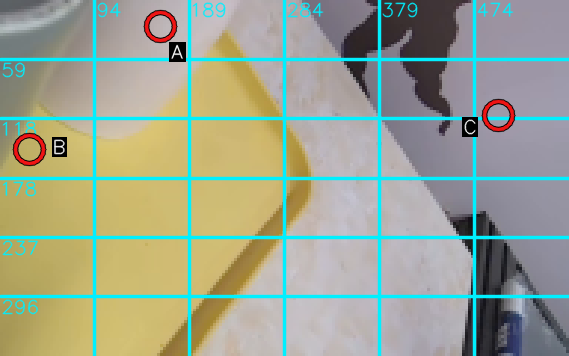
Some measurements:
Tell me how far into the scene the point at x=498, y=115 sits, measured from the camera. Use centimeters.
50.9 cm.
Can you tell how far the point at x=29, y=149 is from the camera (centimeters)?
18.1 cm.
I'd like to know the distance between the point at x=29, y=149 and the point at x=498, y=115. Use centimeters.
45.3 cm.
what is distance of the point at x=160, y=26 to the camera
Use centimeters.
17.1 cm.
